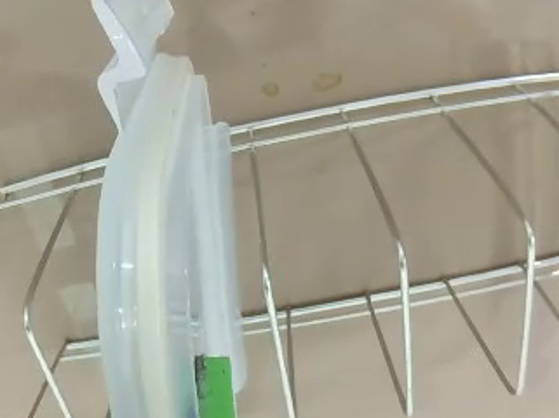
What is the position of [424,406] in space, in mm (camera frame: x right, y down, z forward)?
(78, 103, 318)

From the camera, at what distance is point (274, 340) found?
0.28 meters

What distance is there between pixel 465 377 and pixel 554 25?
0.18 meters

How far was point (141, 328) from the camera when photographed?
0.10 meters

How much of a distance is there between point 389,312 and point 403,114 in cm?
9.6

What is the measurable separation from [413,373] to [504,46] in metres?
0.17

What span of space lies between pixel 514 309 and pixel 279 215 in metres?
0.13

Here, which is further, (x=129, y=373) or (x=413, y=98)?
(x=413, y=98)

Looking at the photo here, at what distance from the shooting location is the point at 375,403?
317 millimetres

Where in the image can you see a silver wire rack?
(343, 310)

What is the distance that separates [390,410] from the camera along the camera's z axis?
31.9 centimetres

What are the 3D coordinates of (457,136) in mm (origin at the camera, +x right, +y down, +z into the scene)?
(74, -31, 256)

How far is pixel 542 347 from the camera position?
0.30 metres

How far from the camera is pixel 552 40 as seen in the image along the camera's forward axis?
9.35 inches

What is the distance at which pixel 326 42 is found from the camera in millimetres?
240

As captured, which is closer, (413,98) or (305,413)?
(413,98)

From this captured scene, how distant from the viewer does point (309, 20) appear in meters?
0.24

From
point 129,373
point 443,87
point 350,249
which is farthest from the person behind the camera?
point 350,249
